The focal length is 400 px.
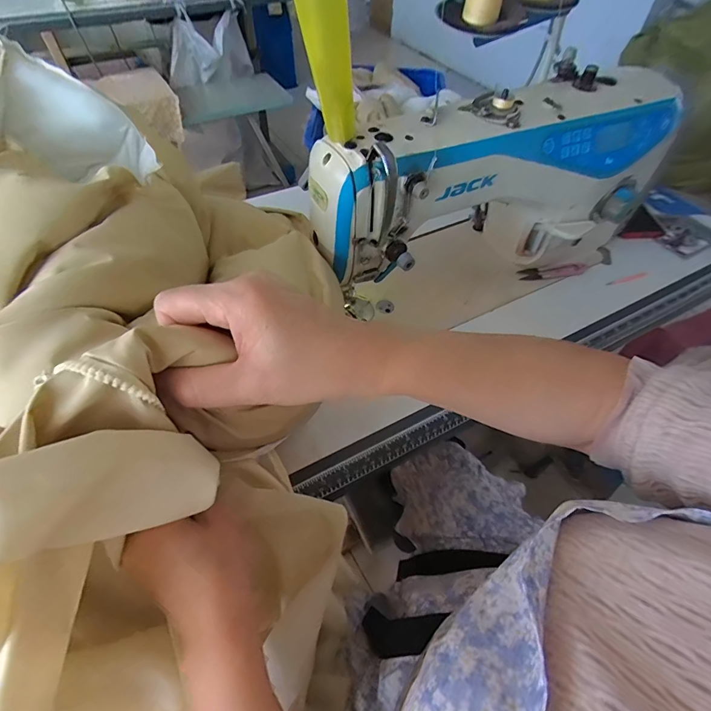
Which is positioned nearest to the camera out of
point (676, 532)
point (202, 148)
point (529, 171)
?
point (676, 532)

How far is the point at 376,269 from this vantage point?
18.16 inches

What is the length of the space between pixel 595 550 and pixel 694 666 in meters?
0.07

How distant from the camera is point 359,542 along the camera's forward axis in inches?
40.18

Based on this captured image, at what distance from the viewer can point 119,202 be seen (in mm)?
318

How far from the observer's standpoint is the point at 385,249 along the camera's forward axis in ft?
1.45

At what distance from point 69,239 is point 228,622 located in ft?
0.88

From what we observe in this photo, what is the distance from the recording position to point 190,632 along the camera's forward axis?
9.50 inches

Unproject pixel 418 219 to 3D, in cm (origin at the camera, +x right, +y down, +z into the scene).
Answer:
(6.6, -14.2, 42.5)

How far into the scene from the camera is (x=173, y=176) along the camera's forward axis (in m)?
0.38

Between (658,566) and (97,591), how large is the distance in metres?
0.35

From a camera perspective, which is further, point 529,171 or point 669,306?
point 669,306

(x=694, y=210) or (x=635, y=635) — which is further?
(x=694, y=210)

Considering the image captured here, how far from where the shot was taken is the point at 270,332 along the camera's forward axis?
197 mm

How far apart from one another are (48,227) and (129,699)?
0.989 feet

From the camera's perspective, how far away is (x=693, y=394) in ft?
0.81

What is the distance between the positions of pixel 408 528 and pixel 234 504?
0.40m

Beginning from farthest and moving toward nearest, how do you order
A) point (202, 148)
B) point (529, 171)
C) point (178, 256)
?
point (202, 148) > point (529, 171) > point (178, 256)

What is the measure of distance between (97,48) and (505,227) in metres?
2.33

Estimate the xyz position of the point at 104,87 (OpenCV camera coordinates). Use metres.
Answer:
(-0.920, -0.982, 1.482)

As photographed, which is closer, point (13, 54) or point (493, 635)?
point (493, 635)

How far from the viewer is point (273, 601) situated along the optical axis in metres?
0.34

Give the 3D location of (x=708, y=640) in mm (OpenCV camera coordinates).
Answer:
(151, 122, 174)
